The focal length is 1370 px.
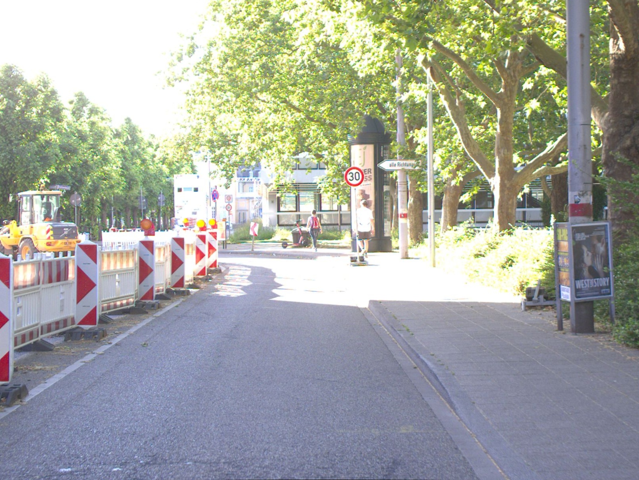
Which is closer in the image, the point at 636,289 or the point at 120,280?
the point at 636,289

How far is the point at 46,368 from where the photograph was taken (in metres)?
14.1

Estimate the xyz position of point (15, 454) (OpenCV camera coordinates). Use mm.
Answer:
(-2030, 1420, 9160)

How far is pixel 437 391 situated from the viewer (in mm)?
12332

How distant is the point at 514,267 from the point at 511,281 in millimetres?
592

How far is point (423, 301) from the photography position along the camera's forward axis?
23887mm

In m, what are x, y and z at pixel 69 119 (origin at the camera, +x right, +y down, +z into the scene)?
(-14.18, -6.76, 77.64)

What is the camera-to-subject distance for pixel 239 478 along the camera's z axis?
8.31 meters

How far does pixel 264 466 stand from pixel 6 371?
11.3 ft

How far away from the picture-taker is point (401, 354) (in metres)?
15.9

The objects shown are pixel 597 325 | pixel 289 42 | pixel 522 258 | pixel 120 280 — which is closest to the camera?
pixel 597 325

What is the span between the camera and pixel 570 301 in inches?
627

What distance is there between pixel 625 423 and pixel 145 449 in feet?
11.2

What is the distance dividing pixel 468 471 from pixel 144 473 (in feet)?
6.52

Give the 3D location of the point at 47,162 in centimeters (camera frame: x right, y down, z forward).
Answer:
(-1347, -380, 6783)

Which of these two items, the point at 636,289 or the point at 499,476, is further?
the point at 636,289

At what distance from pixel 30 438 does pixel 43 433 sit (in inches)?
4.5

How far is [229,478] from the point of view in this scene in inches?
327

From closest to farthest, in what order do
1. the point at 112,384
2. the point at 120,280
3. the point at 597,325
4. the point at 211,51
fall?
the point at 112,384 < the point at 597,325 < the point at 120,280 < the point at 211,51

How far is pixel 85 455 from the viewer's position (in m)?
9.05

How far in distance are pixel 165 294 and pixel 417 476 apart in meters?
15.3

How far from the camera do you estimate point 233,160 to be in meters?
70.8

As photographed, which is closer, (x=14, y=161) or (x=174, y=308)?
(x=174, y=308)
